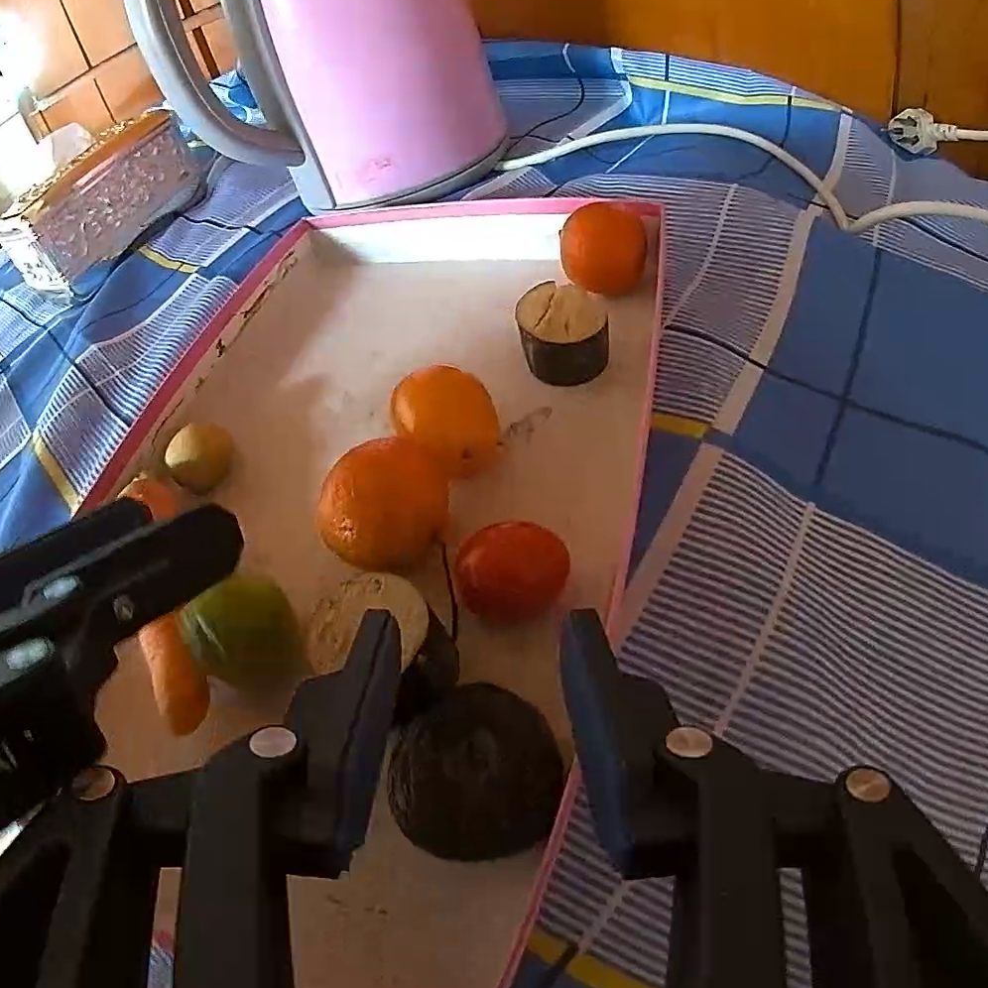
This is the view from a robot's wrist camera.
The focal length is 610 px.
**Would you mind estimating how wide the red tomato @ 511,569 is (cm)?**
3.0 centimetres wide.

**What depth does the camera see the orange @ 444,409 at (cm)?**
Somewhere near 18.5 centimetres.

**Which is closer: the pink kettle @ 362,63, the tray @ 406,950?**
the tray

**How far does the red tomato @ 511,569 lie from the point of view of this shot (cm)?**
Roughly 15.4 centimetres.

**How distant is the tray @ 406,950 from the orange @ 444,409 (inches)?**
6.0 inches or so.

